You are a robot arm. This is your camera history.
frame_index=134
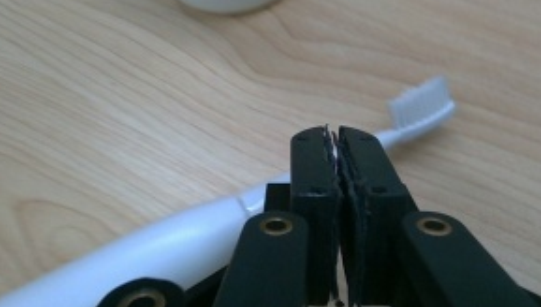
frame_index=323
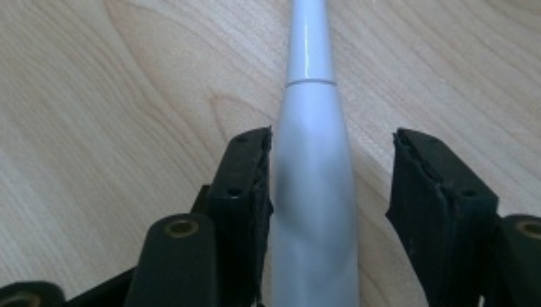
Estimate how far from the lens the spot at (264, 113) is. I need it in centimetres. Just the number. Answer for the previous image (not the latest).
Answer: 16.3
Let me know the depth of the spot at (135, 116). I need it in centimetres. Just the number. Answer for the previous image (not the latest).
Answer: 17.0
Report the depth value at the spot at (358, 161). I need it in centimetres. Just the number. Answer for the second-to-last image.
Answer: 8.5
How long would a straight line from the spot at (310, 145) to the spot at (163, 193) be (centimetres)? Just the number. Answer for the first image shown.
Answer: 7.5
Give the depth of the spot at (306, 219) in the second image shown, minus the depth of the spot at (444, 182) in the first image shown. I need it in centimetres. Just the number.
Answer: -4.4
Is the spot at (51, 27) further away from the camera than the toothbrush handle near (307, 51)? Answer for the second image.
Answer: Yes.
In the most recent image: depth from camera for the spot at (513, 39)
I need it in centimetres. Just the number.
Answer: 13.0
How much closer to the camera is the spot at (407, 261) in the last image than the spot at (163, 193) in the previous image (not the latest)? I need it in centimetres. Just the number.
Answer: 2.4
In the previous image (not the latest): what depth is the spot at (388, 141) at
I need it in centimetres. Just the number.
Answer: 14.5
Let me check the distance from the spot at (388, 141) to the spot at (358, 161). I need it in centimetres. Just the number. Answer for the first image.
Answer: 6.5
